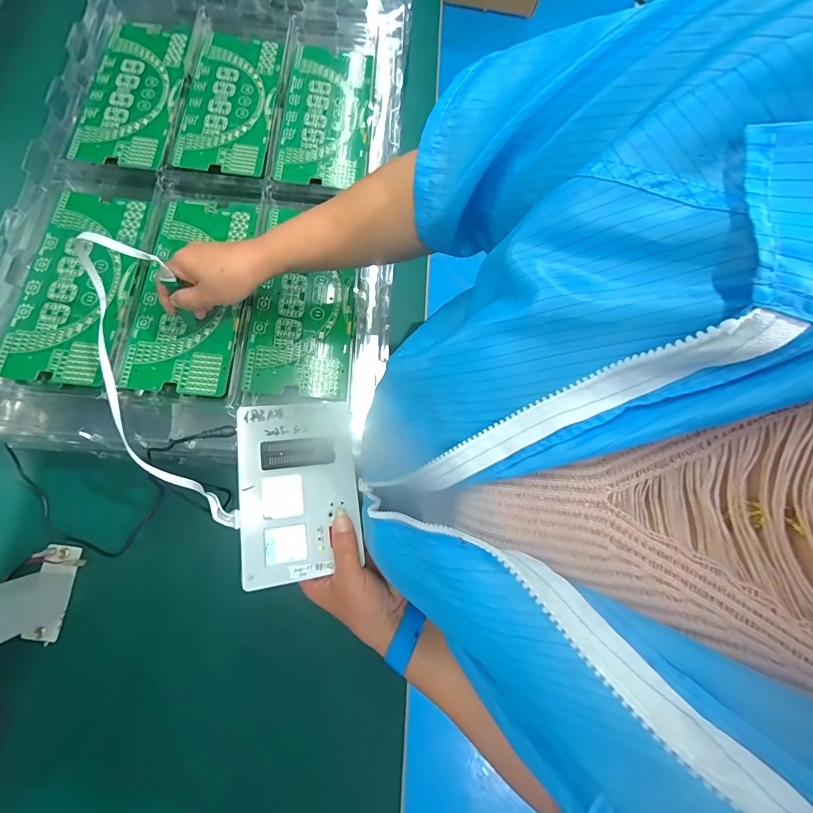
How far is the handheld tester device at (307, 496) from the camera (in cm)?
37.4
